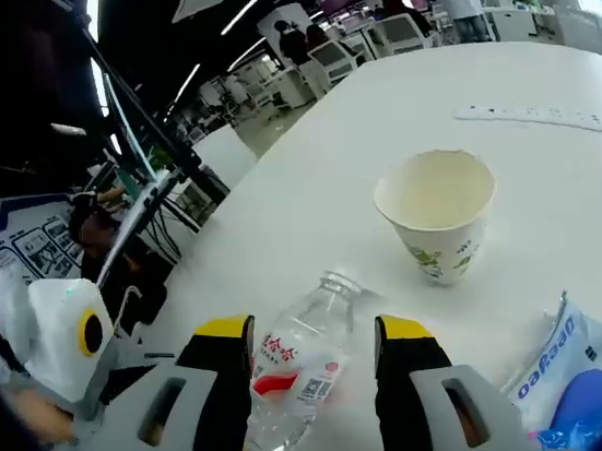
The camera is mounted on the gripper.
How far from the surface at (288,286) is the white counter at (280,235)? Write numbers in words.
Nine centimetres
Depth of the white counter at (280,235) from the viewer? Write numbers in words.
Thirty-one centimetres
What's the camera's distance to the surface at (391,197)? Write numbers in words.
Fourteen centimetres
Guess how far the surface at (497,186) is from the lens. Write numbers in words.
Sixteen centimetres
